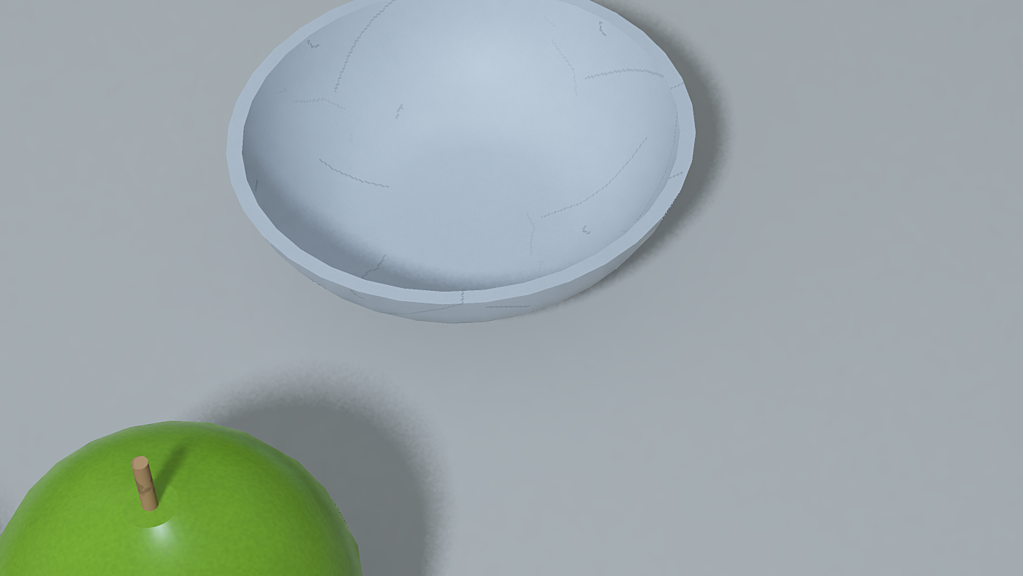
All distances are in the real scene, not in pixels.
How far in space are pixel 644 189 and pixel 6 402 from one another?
12.8cm

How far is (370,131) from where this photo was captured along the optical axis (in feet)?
1.523

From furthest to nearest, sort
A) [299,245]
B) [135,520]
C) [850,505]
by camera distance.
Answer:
1. [299,245]
2. [850,505]
3. [135,520]

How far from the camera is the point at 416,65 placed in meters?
0.468

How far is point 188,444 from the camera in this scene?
0.351 metres

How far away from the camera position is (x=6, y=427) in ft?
1.390

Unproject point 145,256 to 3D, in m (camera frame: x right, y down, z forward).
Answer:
(-0.073, -0.006, 0.452)

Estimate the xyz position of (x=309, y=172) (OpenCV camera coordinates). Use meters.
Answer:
(-0.040, -0.023, 0.453)

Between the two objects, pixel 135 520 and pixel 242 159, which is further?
pixel 242 159

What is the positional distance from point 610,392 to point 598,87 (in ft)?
0.228

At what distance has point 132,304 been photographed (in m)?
0.443

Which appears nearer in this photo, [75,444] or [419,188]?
[75,444]

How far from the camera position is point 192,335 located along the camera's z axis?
0.437 meters

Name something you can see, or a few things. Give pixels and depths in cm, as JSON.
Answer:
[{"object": "bowl", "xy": [460, 152], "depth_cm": 46.3}]

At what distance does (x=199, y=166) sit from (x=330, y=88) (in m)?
0.032

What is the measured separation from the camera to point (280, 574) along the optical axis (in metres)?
0.340

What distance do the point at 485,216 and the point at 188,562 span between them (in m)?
0.134

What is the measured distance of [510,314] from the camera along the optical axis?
41.6cm
